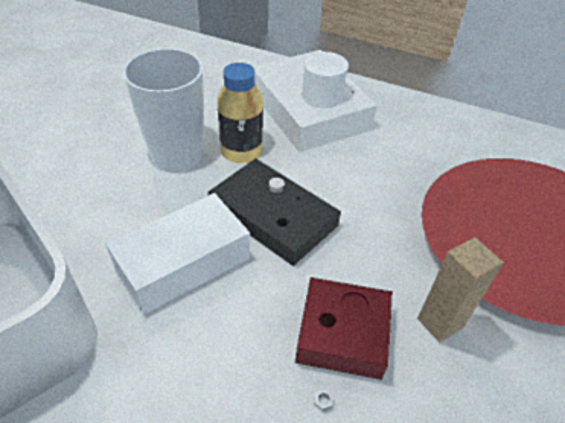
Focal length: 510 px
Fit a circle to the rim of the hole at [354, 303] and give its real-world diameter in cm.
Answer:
2.2
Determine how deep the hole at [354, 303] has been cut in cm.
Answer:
0.3
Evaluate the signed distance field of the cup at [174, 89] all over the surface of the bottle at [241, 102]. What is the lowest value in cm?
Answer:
1.2
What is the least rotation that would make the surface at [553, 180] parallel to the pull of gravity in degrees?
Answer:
68
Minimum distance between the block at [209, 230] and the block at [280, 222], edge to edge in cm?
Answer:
0.6
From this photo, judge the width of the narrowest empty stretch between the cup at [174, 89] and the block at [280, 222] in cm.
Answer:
5.0
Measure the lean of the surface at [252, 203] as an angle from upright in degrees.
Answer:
90
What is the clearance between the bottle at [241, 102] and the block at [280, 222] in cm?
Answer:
1.8
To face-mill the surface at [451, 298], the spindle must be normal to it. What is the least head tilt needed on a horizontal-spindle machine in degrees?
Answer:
0
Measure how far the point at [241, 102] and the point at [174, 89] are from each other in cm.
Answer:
6.8
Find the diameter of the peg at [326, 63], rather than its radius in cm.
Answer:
4.5
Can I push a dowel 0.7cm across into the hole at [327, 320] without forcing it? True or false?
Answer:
True.
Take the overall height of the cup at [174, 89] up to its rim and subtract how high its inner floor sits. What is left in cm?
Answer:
9.8
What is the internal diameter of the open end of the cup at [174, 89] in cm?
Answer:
6.7
